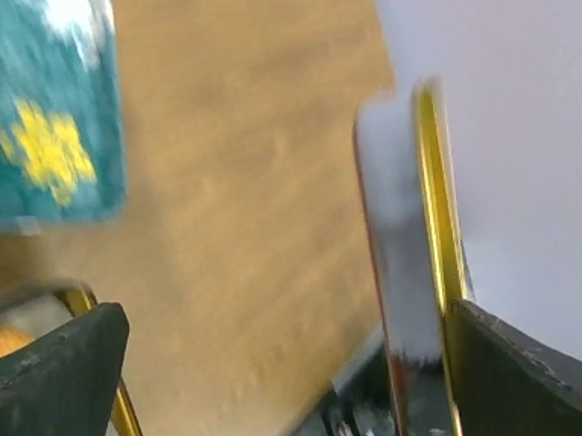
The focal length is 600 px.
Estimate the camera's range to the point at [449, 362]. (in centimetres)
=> 13.6 centimetres
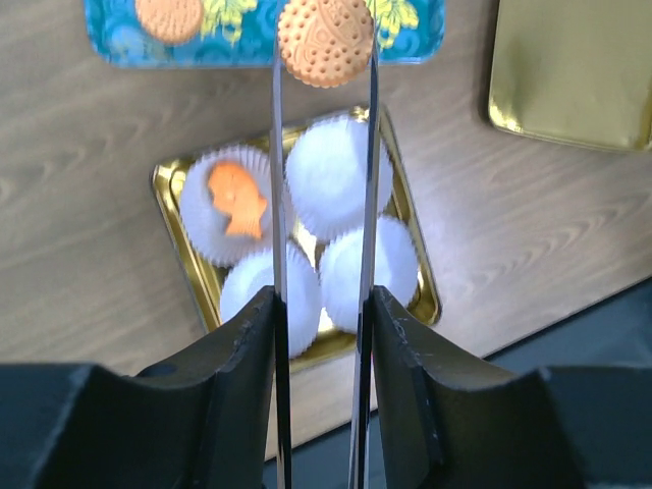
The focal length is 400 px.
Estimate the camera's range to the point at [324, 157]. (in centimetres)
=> 31.3 centimetres
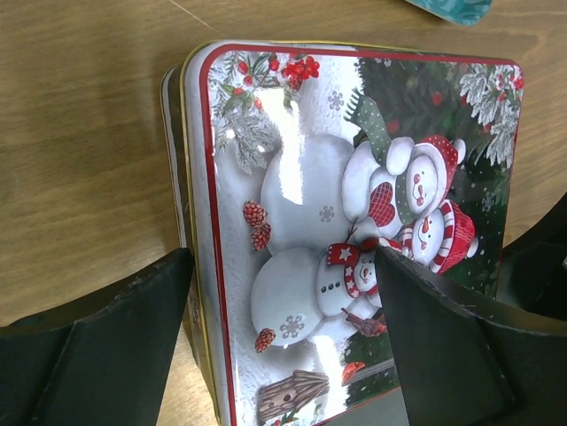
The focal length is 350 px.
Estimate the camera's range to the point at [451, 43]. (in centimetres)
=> 22.1 centimetres
